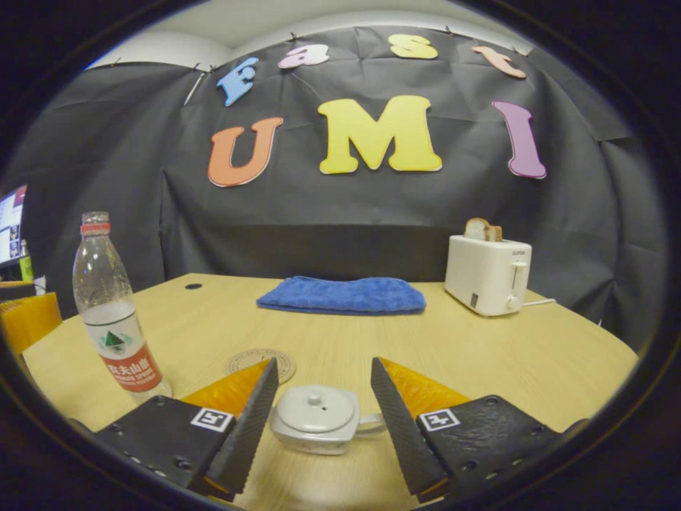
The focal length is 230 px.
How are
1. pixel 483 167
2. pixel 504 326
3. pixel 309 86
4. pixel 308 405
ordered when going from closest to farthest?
1. pixel 308 405
2. pixel 504 326
3. pixel 483 167
4. pixel 309 86

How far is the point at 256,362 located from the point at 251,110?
0.973 meters

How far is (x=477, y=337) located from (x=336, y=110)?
2.612 ft

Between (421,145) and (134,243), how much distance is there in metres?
1.134

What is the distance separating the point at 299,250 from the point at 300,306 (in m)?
0.255

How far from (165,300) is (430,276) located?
0.748 meters

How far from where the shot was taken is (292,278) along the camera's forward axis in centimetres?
65.0

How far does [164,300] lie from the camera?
467 mm

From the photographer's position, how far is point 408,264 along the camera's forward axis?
629 millimetres

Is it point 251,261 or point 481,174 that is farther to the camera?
point 251,261

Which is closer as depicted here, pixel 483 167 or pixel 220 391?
pixel 220 391

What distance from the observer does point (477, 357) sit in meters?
0.259

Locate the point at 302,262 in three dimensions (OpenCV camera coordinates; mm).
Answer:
(-115, 23, 687)

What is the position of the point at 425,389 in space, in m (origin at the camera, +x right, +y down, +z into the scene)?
(0.046, 0.079, 0.095)

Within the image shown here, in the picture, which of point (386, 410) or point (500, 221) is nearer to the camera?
point (386, 410)

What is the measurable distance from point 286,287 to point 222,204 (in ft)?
1.438

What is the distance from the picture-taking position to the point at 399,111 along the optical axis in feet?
1.838

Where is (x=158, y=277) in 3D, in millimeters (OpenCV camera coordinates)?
(-800, 109, 768)

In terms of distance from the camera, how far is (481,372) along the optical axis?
0.727ft

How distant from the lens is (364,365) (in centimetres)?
27.2

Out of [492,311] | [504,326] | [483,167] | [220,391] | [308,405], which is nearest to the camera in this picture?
[220,391]

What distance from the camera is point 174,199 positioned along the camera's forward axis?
29.84 inches

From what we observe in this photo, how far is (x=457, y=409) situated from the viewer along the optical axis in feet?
0.212
